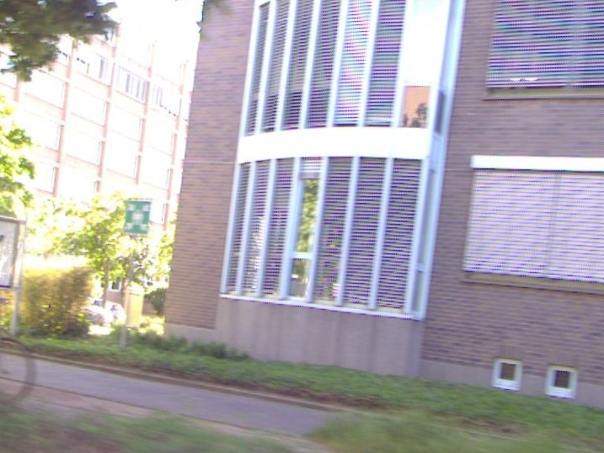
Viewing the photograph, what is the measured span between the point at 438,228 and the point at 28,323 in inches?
342

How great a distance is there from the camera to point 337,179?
694 inches

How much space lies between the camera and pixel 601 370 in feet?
52.2

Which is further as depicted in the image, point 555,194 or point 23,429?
point 555,194

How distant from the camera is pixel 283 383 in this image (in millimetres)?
12250

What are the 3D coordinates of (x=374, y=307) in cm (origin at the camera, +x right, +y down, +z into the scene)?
(142, 158, 1681)

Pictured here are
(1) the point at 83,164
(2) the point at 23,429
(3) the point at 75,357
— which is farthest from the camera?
(1) the point at 83,164

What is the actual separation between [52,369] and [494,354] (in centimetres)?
874

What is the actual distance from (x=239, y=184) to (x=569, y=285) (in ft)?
24.6

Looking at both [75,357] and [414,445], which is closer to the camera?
[414,445]

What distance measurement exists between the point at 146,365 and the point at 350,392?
350 cm

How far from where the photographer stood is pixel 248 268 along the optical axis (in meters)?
18.8

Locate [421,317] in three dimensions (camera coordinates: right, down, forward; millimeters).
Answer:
(2411, 1807, 17333)

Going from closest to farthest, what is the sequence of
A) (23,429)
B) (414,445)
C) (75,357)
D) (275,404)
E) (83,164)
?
(23,429)
(414,445)
(275,404)
(75,357)
(83,164)

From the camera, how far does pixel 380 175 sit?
1720cm

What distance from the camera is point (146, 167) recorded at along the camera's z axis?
78964 mm

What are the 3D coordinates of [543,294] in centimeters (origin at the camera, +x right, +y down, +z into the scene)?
(460, 130, 1653)

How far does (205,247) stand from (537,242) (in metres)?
7.47

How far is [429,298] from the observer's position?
57.2ft

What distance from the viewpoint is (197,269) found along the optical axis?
776 inches

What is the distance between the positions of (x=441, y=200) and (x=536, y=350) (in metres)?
3.47

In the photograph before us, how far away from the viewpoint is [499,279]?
17.0m

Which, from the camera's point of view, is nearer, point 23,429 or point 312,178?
point 23,429
